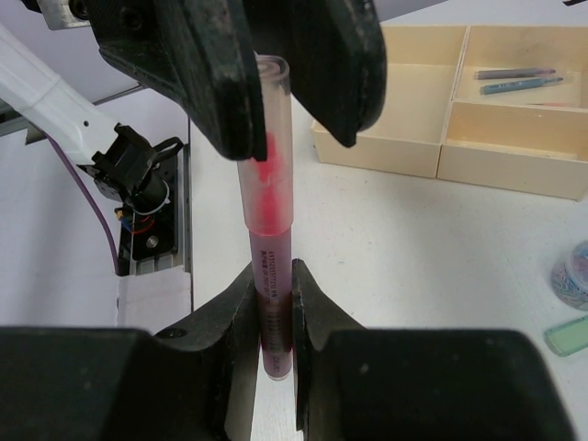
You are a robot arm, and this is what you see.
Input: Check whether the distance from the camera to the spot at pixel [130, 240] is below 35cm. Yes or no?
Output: no
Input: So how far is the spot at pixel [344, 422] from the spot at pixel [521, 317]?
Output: roughly 42.9cm
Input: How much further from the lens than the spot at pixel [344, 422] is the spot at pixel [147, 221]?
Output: roughly 51.4cm
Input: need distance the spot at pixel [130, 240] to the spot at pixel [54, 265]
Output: roughly 14.4cm
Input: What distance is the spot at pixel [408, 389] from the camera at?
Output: roughly 3.1cm
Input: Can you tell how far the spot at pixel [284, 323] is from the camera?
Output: roughly 11.6cm
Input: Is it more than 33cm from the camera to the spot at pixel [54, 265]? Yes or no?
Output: yes
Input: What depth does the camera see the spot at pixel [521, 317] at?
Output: roughly 38.0cm
